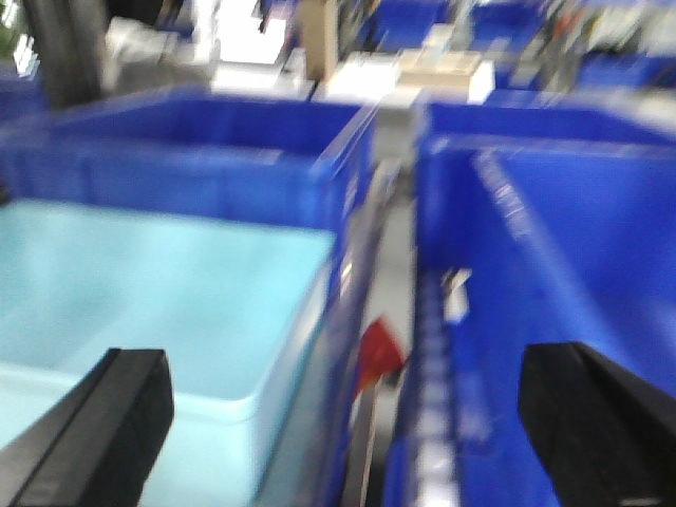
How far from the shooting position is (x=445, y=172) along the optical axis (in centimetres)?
64.3

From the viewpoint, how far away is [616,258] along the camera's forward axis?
608mm

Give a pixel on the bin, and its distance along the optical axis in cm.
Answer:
(136, 284), 53.1 cm

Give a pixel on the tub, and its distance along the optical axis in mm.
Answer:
[571,265], 626 mm

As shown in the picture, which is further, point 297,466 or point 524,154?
point 524,154

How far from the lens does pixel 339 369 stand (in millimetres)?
453

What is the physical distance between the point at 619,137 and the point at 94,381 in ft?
3.123

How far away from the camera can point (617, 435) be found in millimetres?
89

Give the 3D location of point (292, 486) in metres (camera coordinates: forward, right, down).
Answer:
(0.338, -0.029, 0.161)

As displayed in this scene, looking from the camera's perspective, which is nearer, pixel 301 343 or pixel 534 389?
pixel 534 389

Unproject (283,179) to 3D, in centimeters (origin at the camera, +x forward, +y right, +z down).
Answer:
(49.2, -5.1, -5.4)

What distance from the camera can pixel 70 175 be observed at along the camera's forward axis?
1.720ft

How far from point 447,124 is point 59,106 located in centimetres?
66.3

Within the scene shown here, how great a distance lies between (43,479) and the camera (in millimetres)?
77

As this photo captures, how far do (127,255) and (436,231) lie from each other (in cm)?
37.4

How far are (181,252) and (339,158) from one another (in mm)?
175

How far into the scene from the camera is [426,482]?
380 mm

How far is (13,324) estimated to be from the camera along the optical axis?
505 millimetres

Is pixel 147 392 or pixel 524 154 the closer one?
pixel 147 392
